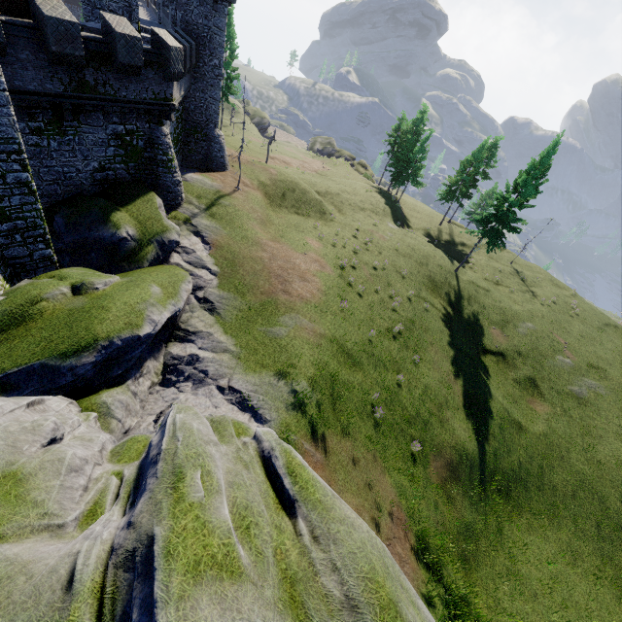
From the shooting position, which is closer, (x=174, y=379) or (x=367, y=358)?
(x=174, y=379)

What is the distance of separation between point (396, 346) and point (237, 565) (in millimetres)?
21655

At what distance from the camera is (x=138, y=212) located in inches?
792

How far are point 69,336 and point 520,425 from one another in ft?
99.7

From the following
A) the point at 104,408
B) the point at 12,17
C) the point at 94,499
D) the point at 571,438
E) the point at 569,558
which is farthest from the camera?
the point at 571,438

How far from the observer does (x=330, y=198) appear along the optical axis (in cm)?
4009

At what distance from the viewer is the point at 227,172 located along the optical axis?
31.2 metres

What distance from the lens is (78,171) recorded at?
18844mm

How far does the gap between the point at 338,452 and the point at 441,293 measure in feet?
79.2

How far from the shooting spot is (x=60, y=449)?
6.93 meters

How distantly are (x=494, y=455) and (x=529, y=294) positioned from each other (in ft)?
87.6

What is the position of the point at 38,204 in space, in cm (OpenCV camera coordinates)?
(-1214, -474, 1385)

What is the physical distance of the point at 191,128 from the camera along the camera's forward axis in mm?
29047

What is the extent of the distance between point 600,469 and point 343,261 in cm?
2540

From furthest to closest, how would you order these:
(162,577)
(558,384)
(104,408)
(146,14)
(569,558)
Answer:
(146,14) > (558,384) > (569,558) > (104,408) > (162,577)

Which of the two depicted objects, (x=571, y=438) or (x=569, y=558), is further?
(x=571, y=438)

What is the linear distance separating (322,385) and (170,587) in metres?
13.2

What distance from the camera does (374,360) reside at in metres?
21.1

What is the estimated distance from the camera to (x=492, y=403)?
2511 centimetres

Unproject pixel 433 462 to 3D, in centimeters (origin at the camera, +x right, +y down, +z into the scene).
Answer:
(770, 946, 1947)

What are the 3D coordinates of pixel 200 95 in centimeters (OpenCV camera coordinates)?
(-985, -1923, 2778)

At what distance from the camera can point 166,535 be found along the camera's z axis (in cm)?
375

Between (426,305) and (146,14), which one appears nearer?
(426,305)
